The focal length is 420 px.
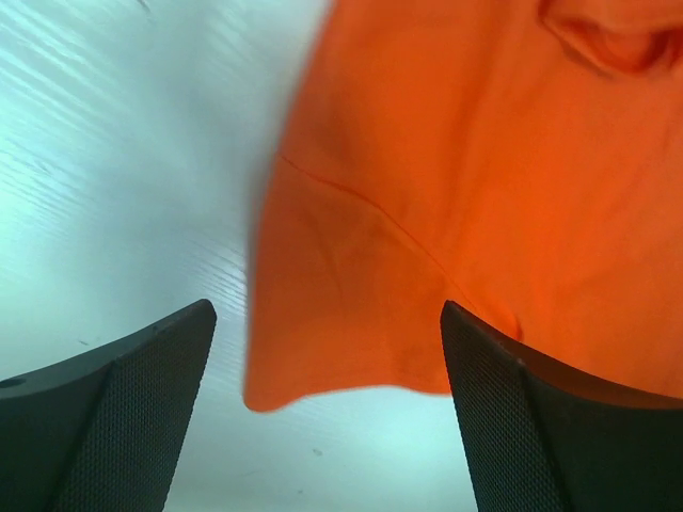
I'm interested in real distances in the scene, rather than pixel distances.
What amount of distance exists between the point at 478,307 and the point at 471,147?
9.3cm

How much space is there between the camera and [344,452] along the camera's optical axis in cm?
28.7

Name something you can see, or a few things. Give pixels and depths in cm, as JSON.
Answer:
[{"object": "sleeve", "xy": [342, 267], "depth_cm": 20.4}]

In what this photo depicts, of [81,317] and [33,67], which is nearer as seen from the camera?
[33,67]

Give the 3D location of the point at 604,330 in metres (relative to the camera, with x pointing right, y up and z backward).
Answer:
(0.198, -0.053, -0.313)

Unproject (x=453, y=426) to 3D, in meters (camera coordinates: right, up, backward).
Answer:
(0.085, -0.126, -0.316)

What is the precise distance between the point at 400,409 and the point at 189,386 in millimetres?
191

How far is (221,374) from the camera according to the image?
0.717 feet

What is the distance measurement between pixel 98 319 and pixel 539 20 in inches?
9.14

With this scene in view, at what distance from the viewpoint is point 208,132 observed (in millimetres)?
162

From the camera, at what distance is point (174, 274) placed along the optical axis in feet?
0.604

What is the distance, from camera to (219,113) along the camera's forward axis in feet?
0.523

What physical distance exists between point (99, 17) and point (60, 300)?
0.110 metres

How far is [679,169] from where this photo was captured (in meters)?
0.258

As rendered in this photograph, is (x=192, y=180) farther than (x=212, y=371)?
No

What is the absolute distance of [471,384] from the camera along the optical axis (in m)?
0.114

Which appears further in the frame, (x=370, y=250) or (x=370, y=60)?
(x=370, y=250)

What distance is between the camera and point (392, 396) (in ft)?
0.901
